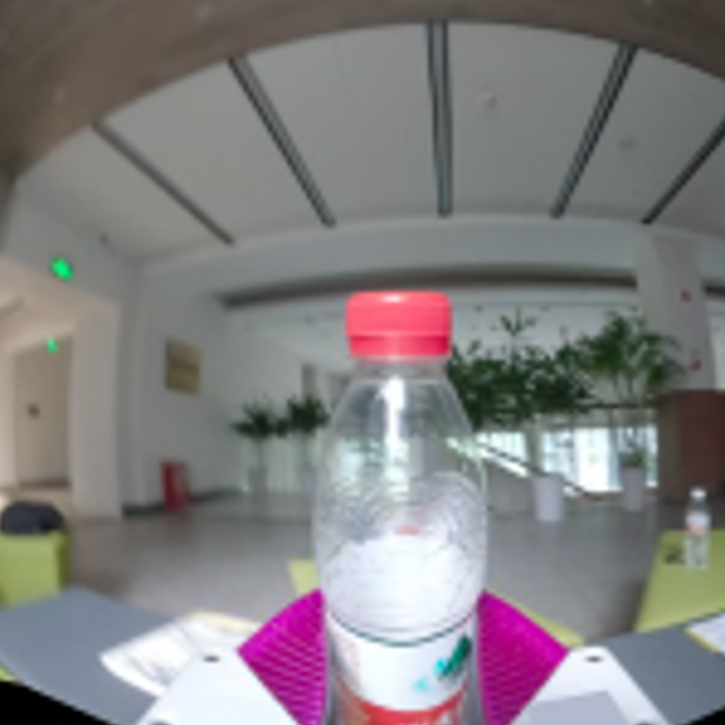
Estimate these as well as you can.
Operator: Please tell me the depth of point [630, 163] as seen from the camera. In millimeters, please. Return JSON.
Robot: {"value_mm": 2939}
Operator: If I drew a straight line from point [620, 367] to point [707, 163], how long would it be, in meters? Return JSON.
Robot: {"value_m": 2.33}
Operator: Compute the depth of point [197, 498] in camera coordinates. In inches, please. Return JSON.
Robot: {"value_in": 225}
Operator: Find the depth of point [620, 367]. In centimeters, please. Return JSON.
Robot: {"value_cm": 363}
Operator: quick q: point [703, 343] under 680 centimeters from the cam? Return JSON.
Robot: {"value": true}
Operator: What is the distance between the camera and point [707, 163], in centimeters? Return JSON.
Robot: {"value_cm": 253}
